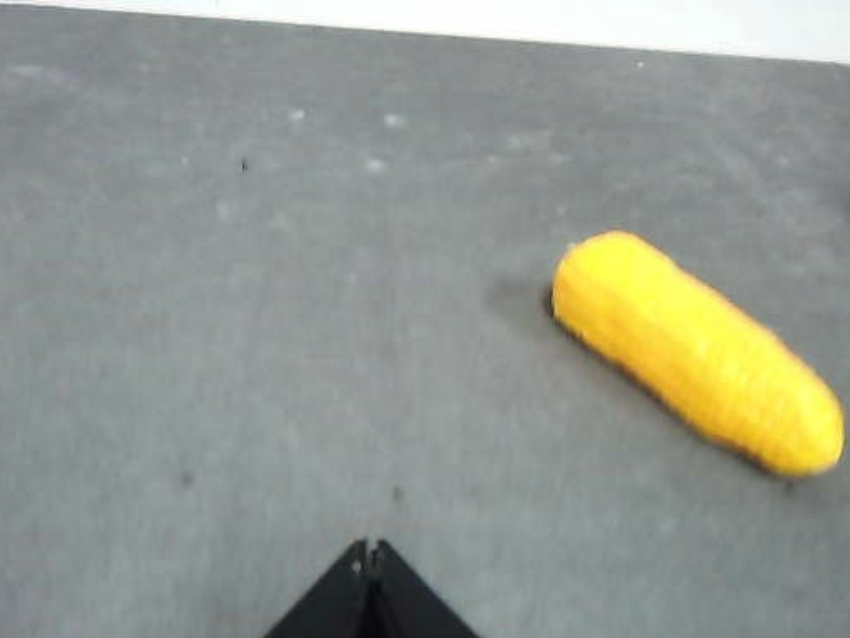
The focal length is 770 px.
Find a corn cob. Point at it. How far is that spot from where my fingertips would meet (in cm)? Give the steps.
Where the fingertips would meet: pixel (369, 566), depth ≈ 13.3 cm
Corn cob: pixel (698, 353), depth ≈ 29.3 cm
Forward = object depth − fingertip depth = 29.3 − 13.3 = 16.0 cm
Right of the fingertips ≈ 12.4 cm
Down from the fingertips ≈ -4.8 cm
Distance = √(forward² + right² + down²) = √(16.0² + 12.4² + (-4.8)²) = 20.8 cm
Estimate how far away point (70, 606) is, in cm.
22.6
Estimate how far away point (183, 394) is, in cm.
29.8
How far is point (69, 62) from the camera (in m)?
0.553
